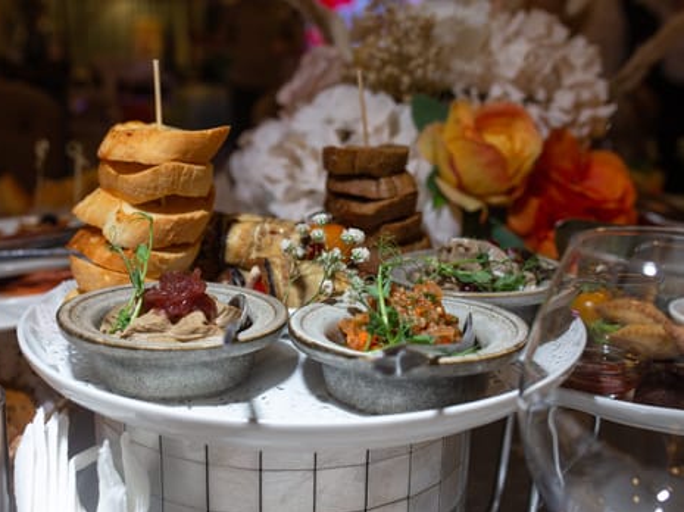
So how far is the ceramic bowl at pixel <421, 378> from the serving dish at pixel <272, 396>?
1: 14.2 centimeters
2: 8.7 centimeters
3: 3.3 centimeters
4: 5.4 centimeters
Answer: 2
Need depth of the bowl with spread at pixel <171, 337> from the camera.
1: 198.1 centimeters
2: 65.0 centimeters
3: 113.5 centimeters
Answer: 2
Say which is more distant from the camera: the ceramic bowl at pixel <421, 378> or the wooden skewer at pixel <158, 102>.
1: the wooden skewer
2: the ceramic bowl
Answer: 1
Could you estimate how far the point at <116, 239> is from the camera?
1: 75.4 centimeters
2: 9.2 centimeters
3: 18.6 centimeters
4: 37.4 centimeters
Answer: 1
